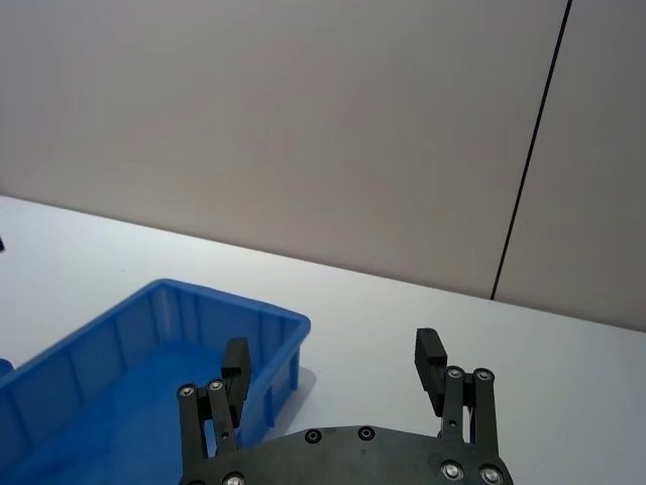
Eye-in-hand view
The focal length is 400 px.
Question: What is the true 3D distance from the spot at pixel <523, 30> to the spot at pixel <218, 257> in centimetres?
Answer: 49.4 centimeters

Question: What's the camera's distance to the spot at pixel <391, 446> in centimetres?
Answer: 10.1 centimeters

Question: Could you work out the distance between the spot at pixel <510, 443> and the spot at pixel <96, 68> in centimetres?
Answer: 74.8 centimeters

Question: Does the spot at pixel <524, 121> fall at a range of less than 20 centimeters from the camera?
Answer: no

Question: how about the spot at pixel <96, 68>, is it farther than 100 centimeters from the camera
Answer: no

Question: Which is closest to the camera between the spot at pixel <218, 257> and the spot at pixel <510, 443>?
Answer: the spot at pixel <510, 443>

